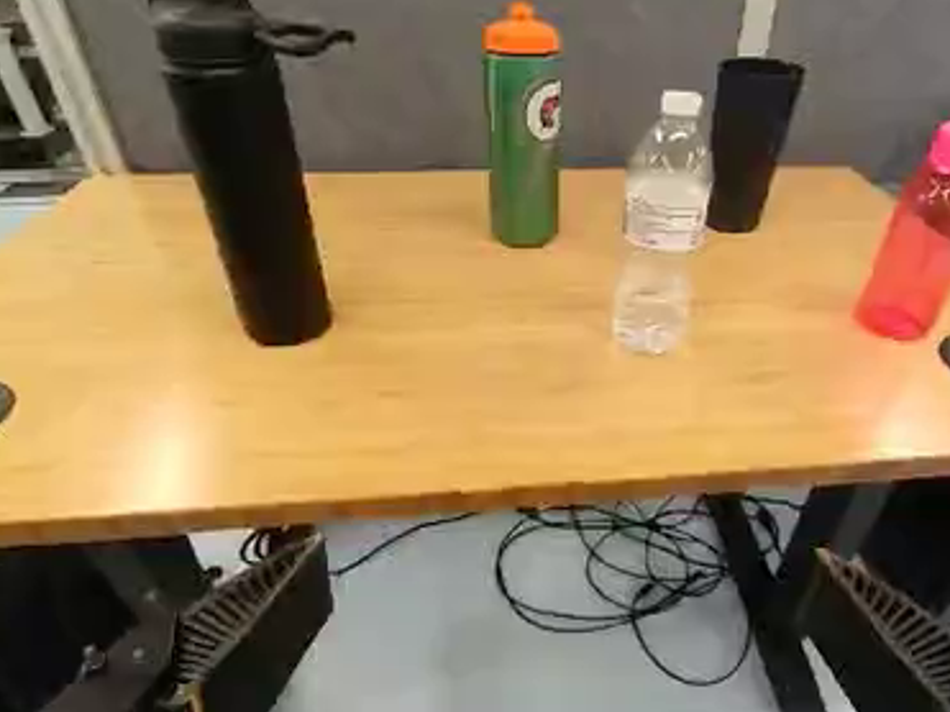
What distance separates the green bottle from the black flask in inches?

10.9

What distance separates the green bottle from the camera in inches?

24.3

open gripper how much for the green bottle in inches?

2.9

